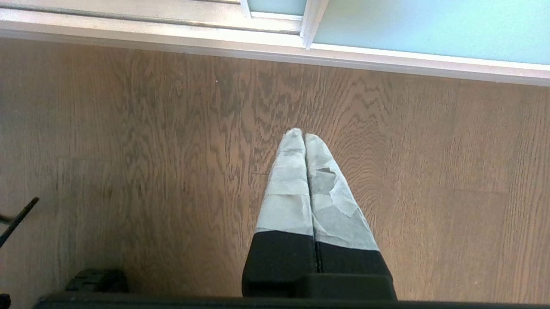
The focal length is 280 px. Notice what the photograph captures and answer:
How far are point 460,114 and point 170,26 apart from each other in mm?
577

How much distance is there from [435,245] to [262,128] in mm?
444

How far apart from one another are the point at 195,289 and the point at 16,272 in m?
0.378

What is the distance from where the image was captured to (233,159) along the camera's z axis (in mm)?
558

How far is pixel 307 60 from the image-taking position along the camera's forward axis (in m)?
0.530

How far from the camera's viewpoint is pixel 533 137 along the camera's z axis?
569 mm

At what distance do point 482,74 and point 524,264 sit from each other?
0.425 m

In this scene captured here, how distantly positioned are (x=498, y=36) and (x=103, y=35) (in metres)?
0.602

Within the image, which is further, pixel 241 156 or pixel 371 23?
pixel 241 156

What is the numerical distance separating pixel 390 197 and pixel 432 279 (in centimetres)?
20.9

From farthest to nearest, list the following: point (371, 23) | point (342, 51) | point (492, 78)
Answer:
point (492, 78)
point (342, 51)
point (371, 23)

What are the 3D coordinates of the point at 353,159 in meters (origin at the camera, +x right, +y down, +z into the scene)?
(0.156, 0.007, 0.563)

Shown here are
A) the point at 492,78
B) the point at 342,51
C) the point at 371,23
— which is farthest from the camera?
the point at 492,78

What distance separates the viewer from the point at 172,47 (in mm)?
515

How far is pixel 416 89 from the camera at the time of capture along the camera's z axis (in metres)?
0.550

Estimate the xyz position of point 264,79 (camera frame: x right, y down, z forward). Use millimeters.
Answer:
(-24, -150, 542)

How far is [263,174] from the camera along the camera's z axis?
0.562 m

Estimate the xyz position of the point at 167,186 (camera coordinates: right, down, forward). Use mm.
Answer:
(-223, 64, 562)

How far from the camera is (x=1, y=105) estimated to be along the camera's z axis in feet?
1.775

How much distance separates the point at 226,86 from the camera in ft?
1.779

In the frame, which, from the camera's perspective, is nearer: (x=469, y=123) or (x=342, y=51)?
(x=342, y=51)

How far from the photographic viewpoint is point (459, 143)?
56.5 cm
